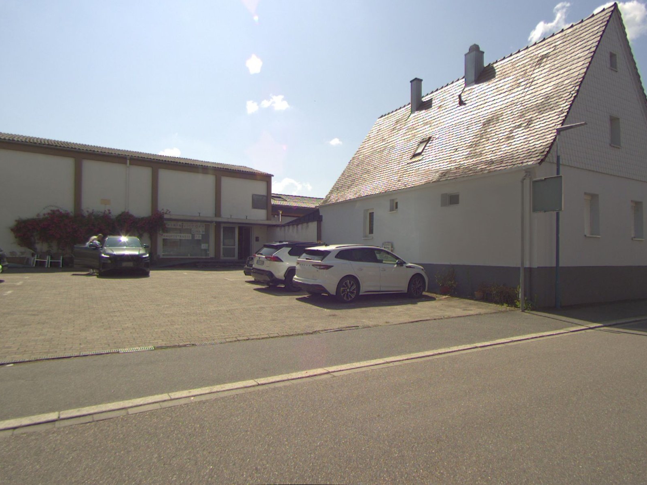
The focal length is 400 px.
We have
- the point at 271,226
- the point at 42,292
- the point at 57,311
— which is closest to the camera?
the point at 57,311

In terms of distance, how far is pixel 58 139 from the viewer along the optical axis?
24735 millimetres

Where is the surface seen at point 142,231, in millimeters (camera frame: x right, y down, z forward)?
(-10628, -604, 22870)

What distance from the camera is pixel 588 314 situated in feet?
32.5

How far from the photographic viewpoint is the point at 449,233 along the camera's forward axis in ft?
45.6

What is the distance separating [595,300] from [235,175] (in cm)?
2078

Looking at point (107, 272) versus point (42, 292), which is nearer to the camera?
point (42, 292)

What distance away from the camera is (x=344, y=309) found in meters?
10.1

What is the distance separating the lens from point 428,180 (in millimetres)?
14629

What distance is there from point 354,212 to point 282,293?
25.0 feet

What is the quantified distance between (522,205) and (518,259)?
189 cm

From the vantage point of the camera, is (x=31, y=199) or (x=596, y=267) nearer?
(x=596, y=267)

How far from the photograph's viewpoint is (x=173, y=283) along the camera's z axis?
13578mm

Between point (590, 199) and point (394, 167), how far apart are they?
7.34m

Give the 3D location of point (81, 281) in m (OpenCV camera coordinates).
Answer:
(-8.19, 1.27, 13.09)

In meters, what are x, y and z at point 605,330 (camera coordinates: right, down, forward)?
(5.60, 1.69, 8.21)

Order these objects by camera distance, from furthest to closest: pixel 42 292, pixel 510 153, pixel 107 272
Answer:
pixel 107 272 → pixel 510 153 → pixel 42 292

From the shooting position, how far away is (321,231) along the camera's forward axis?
71.1 feet

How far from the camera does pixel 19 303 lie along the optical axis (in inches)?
352

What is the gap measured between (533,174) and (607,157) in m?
4.10

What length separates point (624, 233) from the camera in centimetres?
1400

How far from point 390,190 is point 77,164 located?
1664cm

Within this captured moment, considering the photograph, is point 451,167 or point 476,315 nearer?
point 476,315
